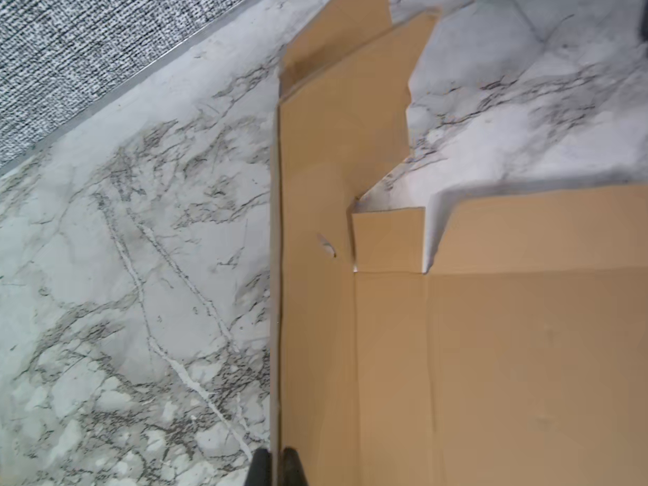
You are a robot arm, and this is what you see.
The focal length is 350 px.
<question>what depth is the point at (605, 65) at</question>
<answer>around 28.5 centimetres</answer>
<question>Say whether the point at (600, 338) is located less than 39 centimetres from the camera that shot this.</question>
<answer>yes</answer>
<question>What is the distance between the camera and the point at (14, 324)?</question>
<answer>around 30.2 centimetres</answer>
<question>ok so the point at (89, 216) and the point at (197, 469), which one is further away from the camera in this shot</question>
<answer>the point at (89, 216)</answer>
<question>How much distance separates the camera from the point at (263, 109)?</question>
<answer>around 32.0 centimetres</answer>
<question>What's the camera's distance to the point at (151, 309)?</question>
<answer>around 28.7 centimetres</answer>
